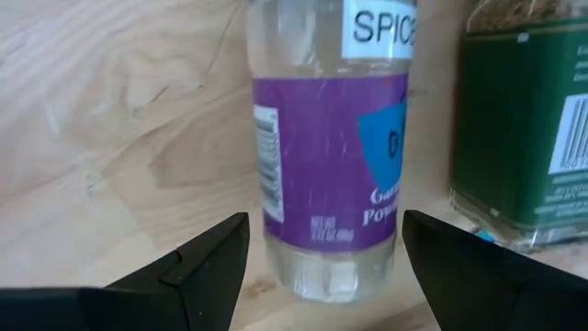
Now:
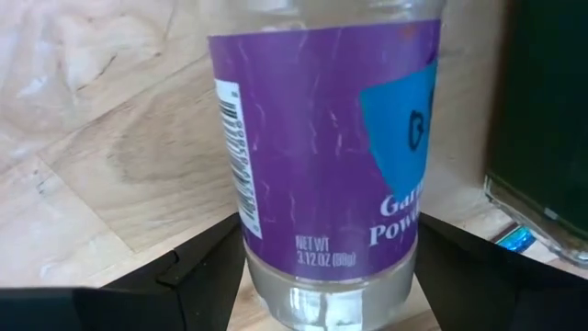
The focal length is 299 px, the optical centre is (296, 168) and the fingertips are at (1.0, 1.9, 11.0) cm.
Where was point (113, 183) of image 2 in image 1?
[150, 188]
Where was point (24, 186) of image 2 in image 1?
[76, 187]
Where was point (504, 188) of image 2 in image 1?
[464, 196]
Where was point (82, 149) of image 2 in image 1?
[129, 159]
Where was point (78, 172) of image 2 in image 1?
[123, 177]
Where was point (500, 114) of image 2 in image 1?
[460, 140]
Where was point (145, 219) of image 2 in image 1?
[172, 219]
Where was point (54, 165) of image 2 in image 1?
[104, 171]
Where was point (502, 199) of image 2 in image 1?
[462, 205]
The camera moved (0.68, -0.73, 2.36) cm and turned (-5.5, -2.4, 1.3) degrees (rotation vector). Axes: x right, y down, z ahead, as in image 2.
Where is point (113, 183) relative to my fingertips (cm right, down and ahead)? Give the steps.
In image 1: (150, 188)
Lens distortion: small
Without the rotation = (150, 188) rotated by (5.5, 2.4, -1.3) degrees = (166, 162)
Disparity in x = 166 - 113 = 53 px
Pixels from centre = 166 - 296 = -130 px
Depth = (focal length * move right - pixels from centre * move ahead) / disparity = (299 * 0.68 - (-130) * 2.36) / 53 = (203.32 - (-306.8)) / 53 = 510.12 / 53 = 9.6 cm
Right of the camera = (x - centre x) * depth / focal length = (113 - 296) * 9.6 / 299 = -5.9 cm
Down from the camera = (y - centre y) * depth / focal length = (183 - 168) * 9.6 / 299 = 0.5 cm
Offset = (right, down, depth) - fingertips = (-5.9, 0.5, 9.6) - (1.0, 1.9, 11.0) = (-6.9, -1.4, -1.4) cm
Would the fingertips close on that exact spot? no
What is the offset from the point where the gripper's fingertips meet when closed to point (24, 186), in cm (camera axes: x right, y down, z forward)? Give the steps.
In image 1: (76, 187)
Lens distortion: small
Without the rotation = (76, 187) rotated by (5.5, 2.4, -1.3) degrees = (95, 163)
Disparity in x = 95 - 24 = 71 px
Pixels from centre = 95 - 296 = -201 px
Depth = (focal length * move right - pixels from centre * move ahead) / disparity = (299 * 0.68 - (-201) * 2.36) / 71 = (203.32 - (-474.36)) / 71 = 677.68 / 71 = 9.5 cm
Right of the camera = (x - centre x) * depth / focal length = (24 - 296) * 9.5 / 299 = -8.6 cm
Down from the camera = (y - centre y) * depth / focal length = (186 - 168) * 9.5 / 299 = 0.6 cm
Offset = (right, down, depth) - fingertips = (-8.6, 0.6, 9.5) - (1.0, 1.9, 11.0) = (-9.6, -1.3, -1.5) cm
Would the fingertips close on that exact spot? no
